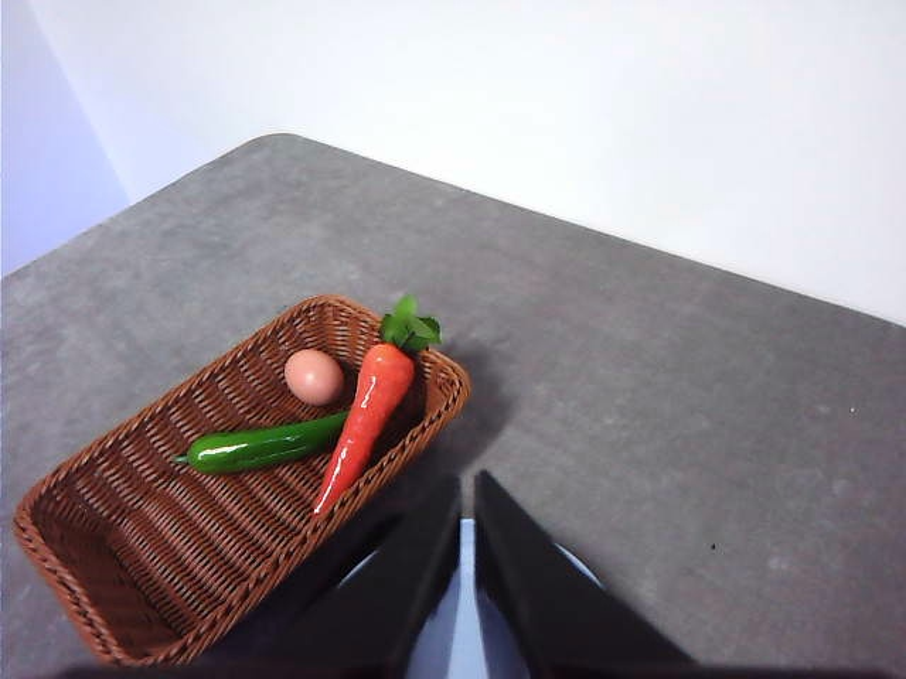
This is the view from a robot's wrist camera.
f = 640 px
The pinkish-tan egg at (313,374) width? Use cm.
~4.8 cm
